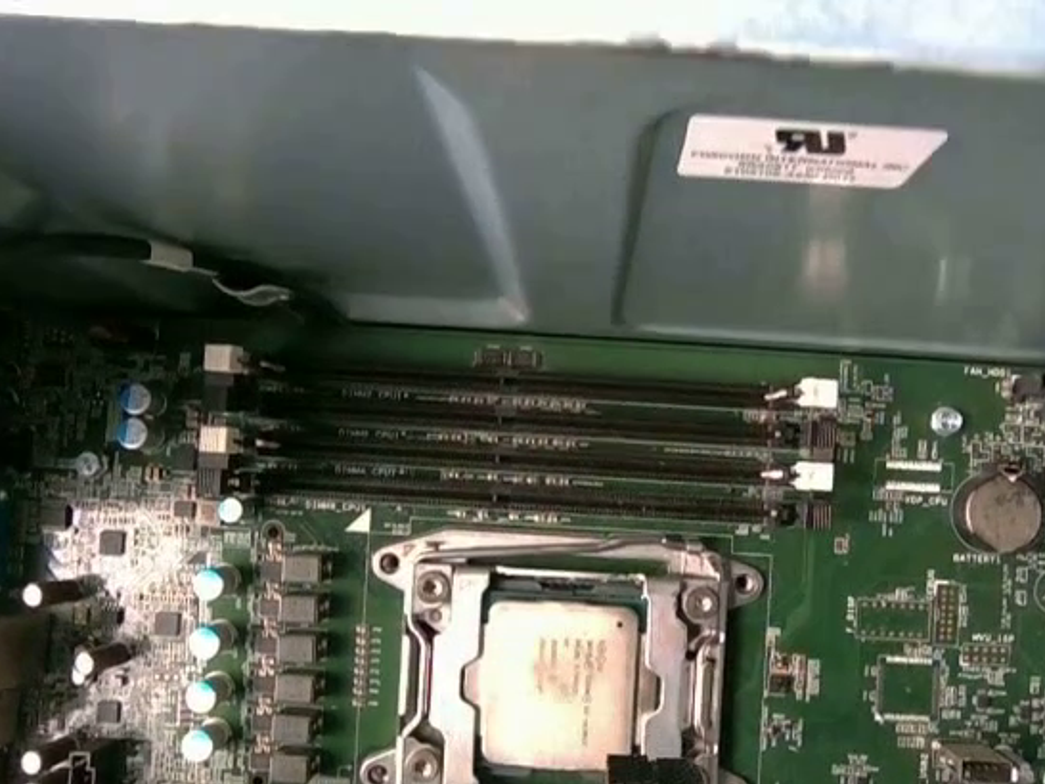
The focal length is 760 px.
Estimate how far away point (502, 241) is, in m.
0.138
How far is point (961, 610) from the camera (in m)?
0.202
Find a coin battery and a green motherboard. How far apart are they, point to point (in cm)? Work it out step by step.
Coin battery: at (992, 509), depth ≈ 19.7 cm
Green motherboard: at (902, 633), depth ≈ 20.2 cm
Gap across the image ≈ 4.0 cm
Depth gap = 20.2 - 19.7 = 0.5 cm
Total distance = √(gap across the image² + depth gap²) = √(4.0² + 0.5²) = 4.0 cm
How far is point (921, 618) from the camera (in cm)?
20.2
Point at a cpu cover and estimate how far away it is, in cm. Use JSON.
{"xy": [462, 660], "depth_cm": 19.4}
